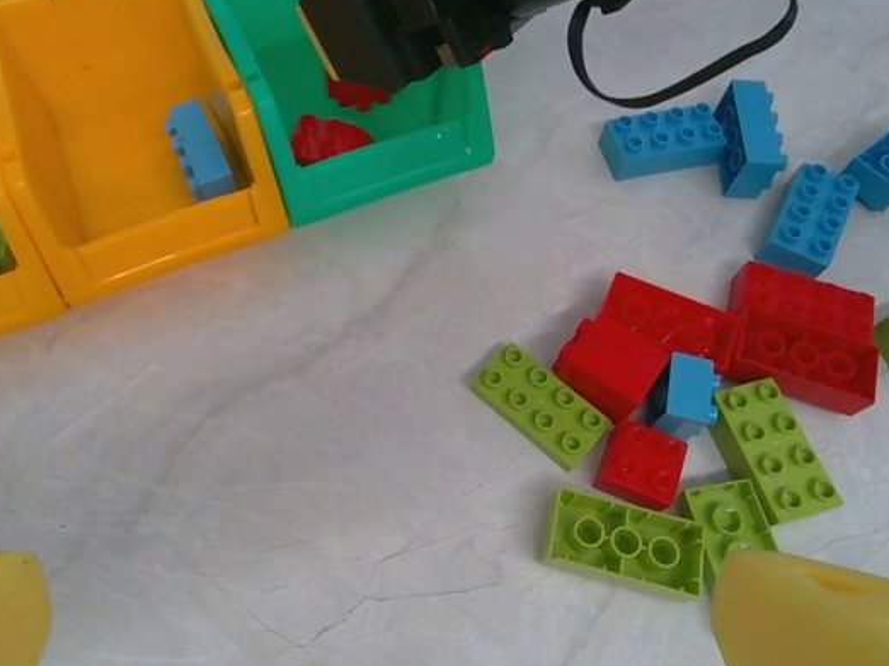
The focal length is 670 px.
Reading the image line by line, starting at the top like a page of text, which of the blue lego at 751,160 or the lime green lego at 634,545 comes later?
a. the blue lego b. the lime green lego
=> b
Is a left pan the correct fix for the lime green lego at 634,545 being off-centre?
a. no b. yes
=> a
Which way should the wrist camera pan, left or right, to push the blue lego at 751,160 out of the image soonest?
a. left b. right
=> a
